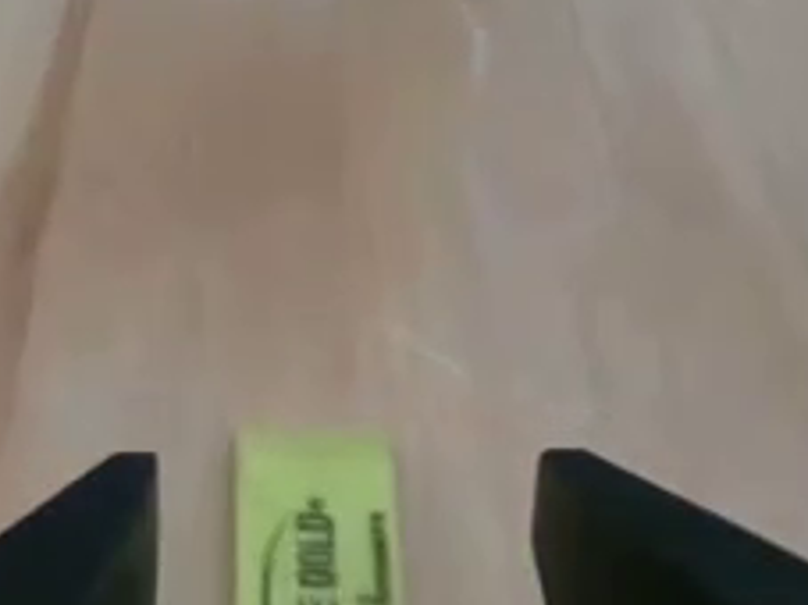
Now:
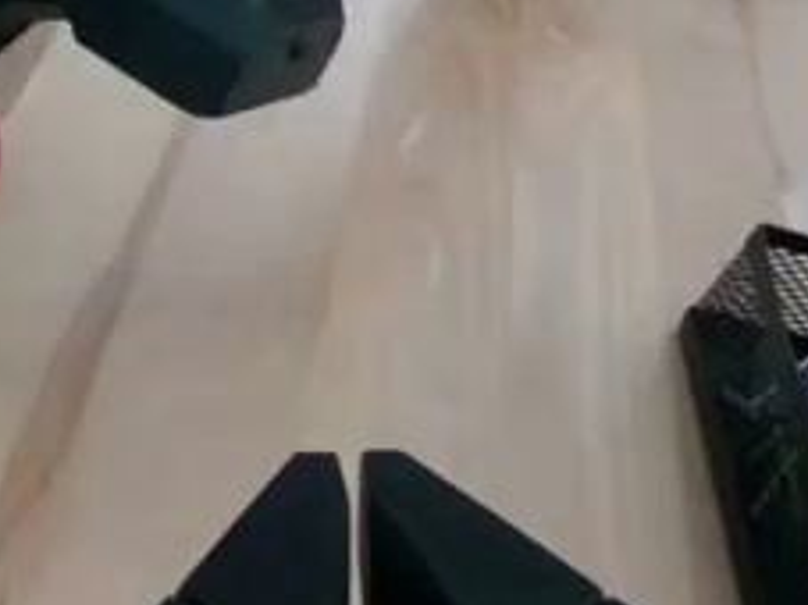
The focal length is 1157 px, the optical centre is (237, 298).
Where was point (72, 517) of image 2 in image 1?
hidden
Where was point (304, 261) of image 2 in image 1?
[300, 80]
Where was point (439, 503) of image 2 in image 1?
on the gripper
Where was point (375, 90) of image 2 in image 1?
out of view
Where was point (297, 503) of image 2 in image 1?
on the gripper
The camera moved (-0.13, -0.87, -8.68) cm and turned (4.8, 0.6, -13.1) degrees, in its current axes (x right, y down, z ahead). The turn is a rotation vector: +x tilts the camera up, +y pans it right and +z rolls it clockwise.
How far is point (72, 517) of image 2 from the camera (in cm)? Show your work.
Same point in image 1: hidden, so can't triangulate
Estimated depth: about 22.7 cm
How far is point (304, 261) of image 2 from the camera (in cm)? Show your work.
Same point in image 1: (300, 80)
Lens distortion: small
Corrected for the turn = (300, 80) rotated by (-4.8, -0.6, 13.1) degrees = (324, 197)
Disparity in y = 197 - 261 = -64 px
Pixels from centre = 197 - 298 = -101 px
Depth = (focal length * move down - pixels from centre * move ahead) / disparity = (1157 * (-0.87) - (-101) * (-8.68)) / (-64) = (-1006.59 - 876.68) / (-64) = -1883.27 / (-64) = 29.4 cm
